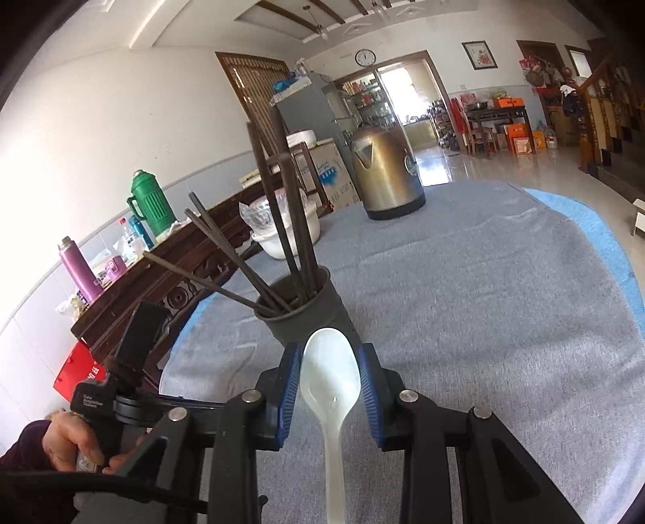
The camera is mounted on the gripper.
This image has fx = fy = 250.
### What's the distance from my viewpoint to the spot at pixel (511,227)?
0.32 meters.

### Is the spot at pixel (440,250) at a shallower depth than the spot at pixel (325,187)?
Yep.

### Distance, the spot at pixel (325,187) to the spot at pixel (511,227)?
1.95 meters.

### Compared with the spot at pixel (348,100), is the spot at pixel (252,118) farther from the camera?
Nope.

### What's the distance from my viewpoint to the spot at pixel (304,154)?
1.53 meters.

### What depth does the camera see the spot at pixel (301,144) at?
1.53 meters.

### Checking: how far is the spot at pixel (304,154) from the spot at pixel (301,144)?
0.09 meters.

